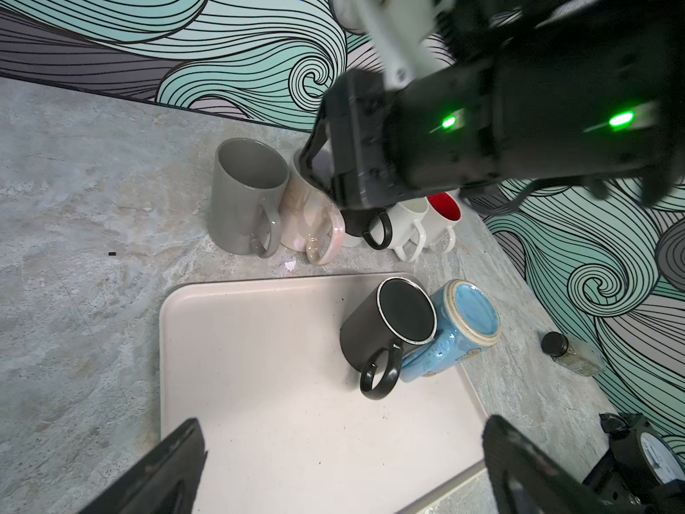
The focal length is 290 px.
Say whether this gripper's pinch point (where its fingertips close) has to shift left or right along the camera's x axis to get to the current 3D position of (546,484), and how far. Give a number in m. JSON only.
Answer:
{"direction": "right", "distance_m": 0.046}

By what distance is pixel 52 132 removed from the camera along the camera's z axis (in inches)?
14.61

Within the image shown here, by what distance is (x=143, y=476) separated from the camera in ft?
0.22

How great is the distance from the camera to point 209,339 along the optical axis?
31.0 cm

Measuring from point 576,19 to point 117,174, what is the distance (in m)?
0.47

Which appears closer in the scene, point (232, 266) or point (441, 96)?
point (441, 96)

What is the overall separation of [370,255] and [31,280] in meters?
0.41

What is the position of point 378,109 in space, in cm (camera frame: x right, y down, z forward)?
(1.9, -7.3, 15.4)

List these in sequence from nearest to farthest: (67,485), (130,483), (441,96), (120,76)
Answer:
(130,483) → (441,96) → (67,485) → (120,76)

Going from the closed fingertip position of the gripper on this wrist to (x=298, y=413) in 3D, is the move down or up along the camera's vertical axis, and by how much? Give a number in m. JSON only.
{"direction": "down", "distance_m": 0.104}

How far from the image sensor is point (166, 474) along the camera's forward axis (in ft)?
0.24

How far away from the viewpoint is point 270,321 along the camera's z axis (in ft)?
1.15

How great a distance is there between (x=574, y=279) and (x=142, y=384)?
816 millimetres

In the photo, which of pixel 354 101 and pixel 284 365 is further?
pixel 284 365

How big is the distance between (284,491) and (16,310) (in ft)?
0.94

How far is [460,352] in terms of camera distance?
1.079 ft

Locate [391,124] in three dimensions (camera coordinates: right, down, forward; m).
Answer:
(0.026, -0.066, 0.155)

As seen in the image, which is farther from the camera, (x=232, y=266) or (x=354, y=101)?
(x=232, y=266)

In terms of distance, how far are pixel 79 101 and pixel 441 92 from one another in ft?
1.74

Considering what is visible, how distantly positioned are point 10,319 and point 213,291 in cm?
16.6

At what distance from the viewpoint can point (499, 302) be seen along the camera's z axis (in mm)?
588

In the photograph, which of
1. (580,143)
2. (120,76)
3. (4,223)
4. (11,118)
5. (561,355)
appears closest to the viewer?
(580,143)

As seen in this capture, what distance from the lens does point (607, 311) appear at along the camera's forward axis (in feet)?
2.01

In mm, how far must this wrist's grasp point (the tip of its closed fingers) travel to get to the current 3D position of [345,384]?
268

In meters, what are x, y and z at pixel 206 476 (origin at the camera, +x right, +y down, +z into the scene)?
(-0.118, 0.178, 0.246)

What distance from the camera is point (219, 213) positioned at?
0.35 m

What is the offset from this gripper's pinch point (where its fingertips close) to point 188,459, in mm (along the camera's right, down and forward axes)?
(-45, 3, -12)
